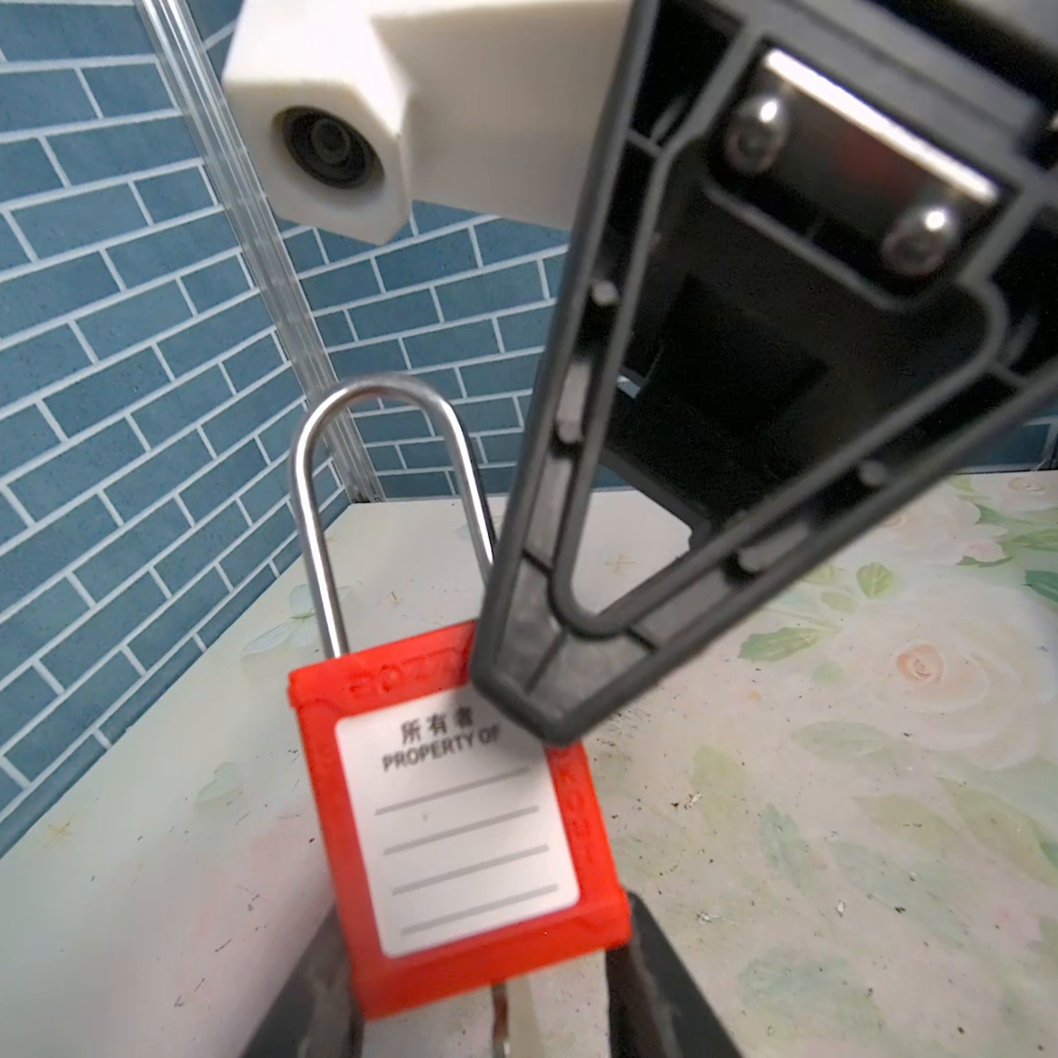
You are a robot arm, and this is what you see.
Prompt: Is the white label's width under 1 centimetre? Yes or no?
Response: No.

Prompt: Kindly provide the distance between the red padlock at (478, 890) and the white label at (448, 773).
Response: 1.4 centimetres.

